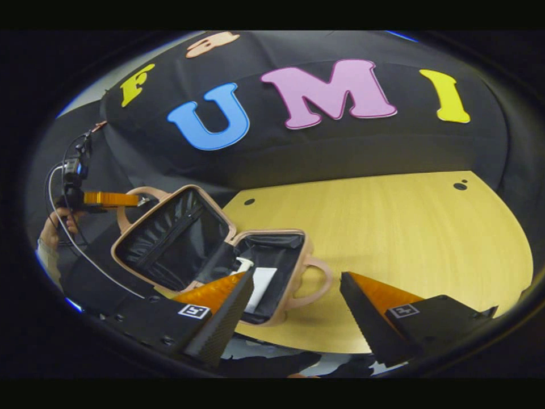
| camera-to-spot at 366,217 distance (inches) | 18.3 |
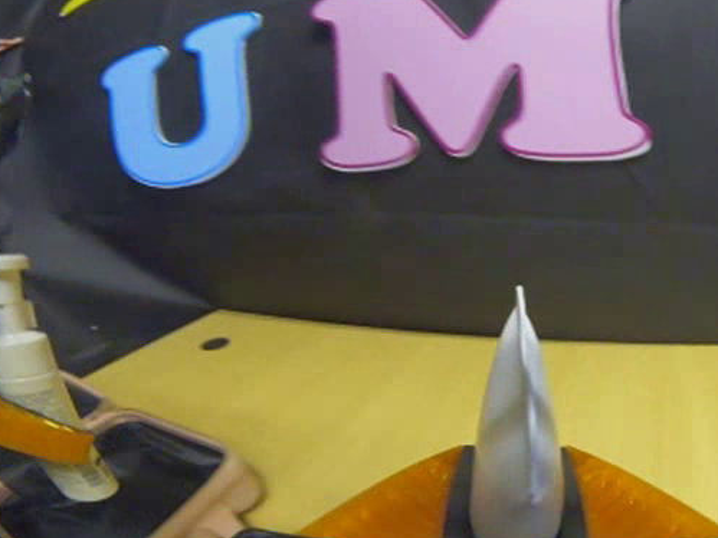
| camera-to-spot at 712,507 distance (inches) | 8.3 |
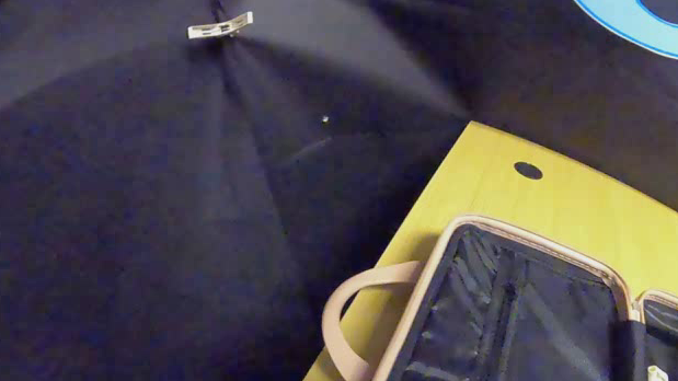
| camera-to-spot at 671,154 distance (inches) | 17.4 |
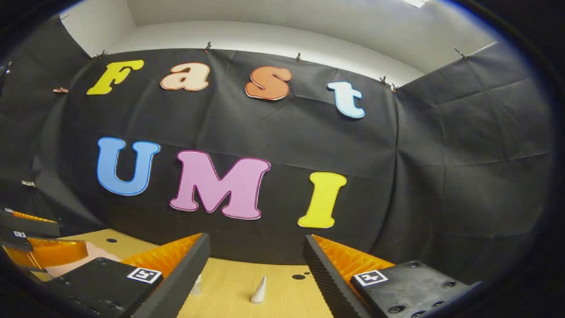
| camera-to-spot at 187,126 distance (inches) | 29.0 |
